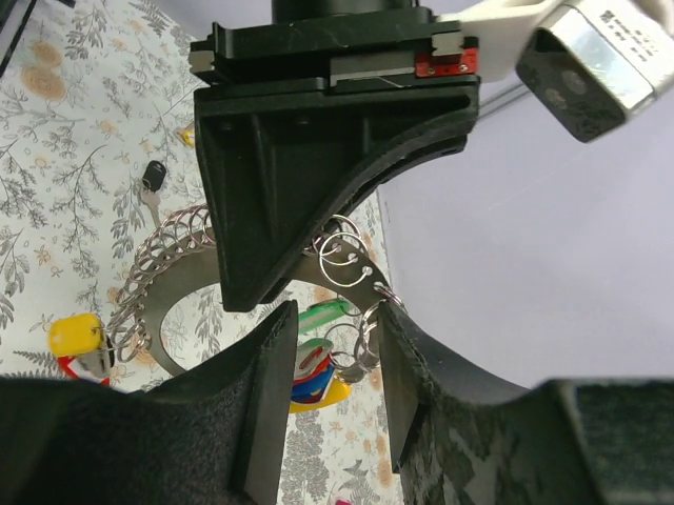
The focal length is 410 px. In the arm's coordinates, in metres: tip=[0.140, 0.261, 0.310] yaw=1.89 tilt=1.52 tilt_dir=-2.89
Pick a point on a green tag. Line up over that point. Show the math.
Green tag: at (323, 312)
Going straight down, the gripper lands at: (26, 430)
Offset right in the picture ≈ 0.014 m
Offset up in the picture ≈ 0.011 m
Picture right, in the arm's axes = (cos(yaw), sin(yaw)) = (cos(1.89), sin(1.89)) = (-0.314, 0.949)
Picture up, in the arm's axes = (-sin(yaw), cos(yaw)) = (-0.949, -0.314)
Move = offset right * picture right + offset up * picture up = 0.014 * (-0.314, 0.949) + 0.011 * (-0.949, -0.314) = (-0.015, 0.010) m
Target = tip + move = (0.140, 0.261) + (-0.015, 0.010) = (0.125, 0.271) m
Distance to move = sqrt((-0.015)^2 + 0.010^2) = 0.018 m
Already lined up (within 0.02 m)? 0.018 < 0.02, so yes
